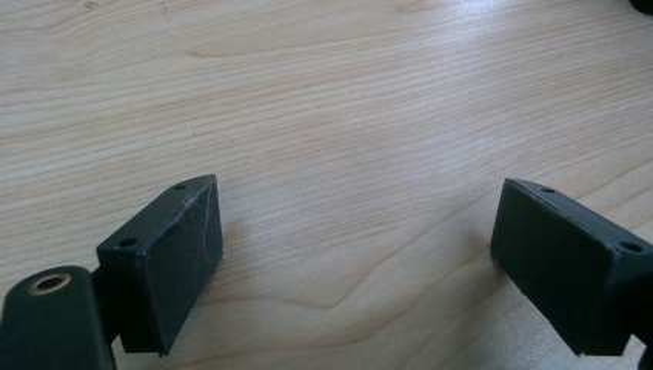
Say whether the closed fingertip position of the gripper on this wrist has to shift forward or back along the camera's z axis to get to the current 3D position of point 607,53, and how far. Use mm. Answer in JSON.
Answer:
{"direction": "forward", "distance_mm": 22}

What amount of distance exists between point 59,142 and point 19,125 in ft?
0.060

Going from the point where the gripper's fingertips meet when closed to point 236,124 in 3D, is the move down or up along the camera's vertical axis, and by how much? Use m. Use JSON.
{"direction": "up", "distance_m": 0.029}

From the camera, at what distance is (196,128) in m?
0.120

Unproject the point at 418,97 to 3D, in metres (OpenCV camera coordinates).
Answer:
(0.034, -0.033, 0.125)

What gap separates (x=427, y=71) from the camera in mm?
131

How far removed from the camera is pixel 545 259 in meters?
0.070

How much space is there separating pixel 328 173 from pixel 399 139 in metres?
0.028

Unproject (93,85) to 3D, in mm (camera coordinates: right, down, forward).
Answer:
(-90, -39, 128)

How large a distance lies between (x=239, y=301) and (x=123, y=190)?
5.4cm

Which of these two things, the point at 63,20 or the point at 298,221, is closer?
the point at 298,221

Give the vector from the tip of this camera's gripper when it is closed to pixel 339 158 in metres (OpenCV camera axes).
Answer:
(-0.005, -0.017, 0.001)

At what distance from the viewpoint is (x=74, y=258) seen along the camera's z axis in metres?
0.100

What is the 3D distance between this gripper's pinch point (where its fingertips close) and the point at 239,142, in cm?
4.6

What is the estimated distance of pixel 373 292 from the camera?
0.312ft

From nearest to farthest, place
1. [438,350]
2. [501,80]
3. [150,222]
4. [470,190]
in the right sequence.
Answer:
[150,222], [438,350], [470,190], [501,80]

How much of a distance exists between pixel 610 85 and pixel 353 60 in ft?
0.327

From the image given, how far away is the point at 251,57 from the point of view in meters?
0.135

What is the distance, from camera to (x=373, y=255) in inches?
3.93

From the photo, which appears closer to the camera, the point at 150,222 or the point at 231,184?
the point at 150,222

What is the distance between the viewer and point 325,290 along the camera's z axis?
0.095 metres

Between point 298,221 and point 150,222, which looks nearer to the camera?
point 150,222

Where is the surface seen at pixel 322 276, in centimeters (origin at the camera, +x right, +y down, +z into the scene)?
(-0.1, 2.7, 9.7)

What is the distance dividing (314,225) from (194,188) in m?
0.038

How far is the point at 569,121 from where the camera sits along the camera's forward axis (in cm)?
12.1

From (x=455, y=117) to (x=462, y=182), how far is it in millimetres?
26

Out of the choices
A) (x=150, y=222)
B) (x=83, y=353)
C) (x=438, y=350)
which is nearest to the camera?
(x=83, y=353)
